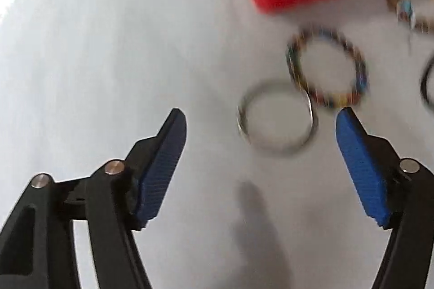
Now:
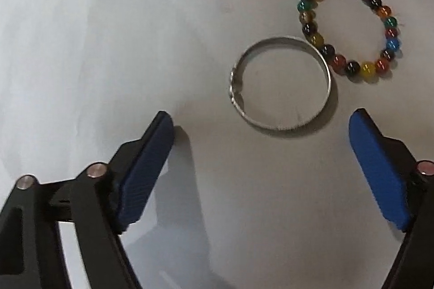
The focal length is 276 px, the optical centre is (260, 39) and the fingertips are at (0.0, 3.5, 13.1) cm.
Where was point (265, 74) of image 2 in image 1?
[262, 113]
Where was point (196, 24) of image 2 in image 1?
[203, 74]
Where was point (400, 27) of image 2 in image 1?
[369, 67]
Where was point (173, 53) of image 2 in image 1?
[188, 99]
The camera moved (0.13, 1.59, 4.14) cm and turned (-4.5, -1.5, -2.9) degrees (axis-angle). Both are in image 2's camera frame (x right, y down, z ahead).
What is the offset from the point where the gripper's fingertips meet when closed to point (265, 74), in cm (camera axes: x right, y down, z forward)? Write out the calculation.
Same point in image 1: (262, 113)
Lens distortion: too large to triangulate
Depth by eye ≈ 13.3 cm
Right of the camera = (x - centre x) * depth / focal length = (265 - 260) * 13.3 / 276 = 0.2 cm
Down from the camera = (y - centre y) * depth / focal length = (74 - 39) * 13.3 / 276 = 1.7 cm
Offset = (right, down, depth) - fingertips = (0.2, 1.7, 13.3) - (0.0, 3.5, 13.1) = (0.2, -1.8, 0.2) cm
Between the fingers? maybe
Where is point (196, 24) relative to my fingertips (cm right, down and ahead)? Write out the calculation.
Same point in image 1: (203, 74)
Lens distortion: too large to triangulate
Depth by eye ≈ 15.2 cm
Right of the camera = (x - centre x) * depth / focal length = (196 - 260) * 15.2 / 276 = -3.5 cm
Down from the camera = (y - centre y) * depth / focal length = (24 - 39) * 15.2 / 276 = -0.8 cm
Offset = (right, down, depth) - fingertips = (-3.5, -0.8, 15.2) - (0.0, 3.5, 13.1) = (-3.5, -4.3, 2.1) cm
Between the fingers? no
